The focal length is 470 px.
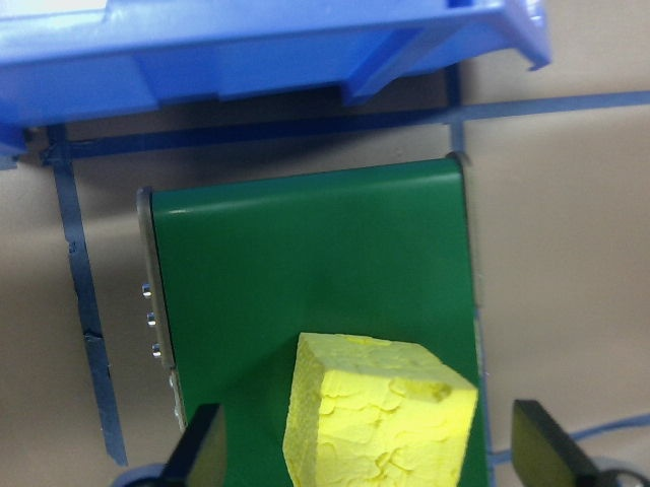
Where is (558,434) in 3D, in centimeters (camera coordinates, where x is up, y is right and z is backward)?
(-4.9, 5.8, -12.0)

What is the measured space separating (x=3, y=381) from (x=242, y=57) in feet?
0.73

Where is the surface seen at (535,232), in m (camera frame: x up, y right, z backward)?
(0.008, 0.144, -0.328)

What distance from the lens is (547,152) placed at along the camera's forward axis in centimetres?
32.5

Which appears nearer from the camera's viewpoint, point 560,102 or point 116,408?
point 116,408

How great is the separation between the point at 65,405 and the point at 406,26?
265 mm

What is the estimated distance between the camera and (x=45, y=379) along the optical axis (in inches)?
10.37

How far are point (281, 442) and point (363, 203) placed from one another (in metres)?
0.12

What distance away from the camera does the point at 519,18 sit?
18.7cm

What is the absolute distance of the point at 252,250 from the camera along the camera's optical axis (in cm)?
21.6

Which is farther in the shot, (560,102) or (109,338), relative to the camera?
(560,102)

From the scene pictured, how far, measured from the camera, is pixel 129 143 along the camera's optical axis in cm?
26.5

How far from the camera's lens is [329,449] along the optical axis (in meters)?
0.16

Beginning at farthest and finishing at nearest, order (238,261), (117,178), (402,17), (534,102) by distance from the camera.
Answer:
(534,102) → (117,178) → (238,261) → (402,17)

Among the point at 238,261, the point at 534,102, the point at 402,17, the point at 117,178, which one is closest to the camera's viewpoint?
the point at 402,17

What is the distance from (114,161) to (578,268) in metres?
0.32

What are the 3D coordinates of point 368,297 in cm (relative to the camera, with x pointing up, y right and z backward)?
(-2.6, 1.9, -22.9)

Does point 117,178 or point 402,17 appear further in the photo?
point 117,178

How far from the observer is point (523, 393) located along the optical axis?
0.33m

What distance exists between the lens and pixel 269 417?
225 mm

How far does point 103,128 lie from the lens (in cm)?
26.2

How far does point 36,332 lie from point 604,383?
0.38 m
